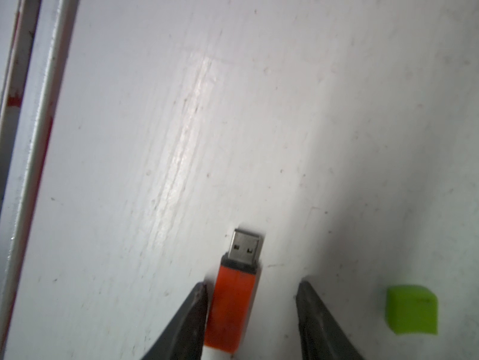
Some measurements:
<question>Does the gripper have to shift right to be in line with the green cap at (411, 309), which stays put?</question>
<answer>yes</answer>
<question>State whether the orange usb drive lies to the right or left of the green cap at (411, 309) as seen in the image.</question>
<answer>left</answer>
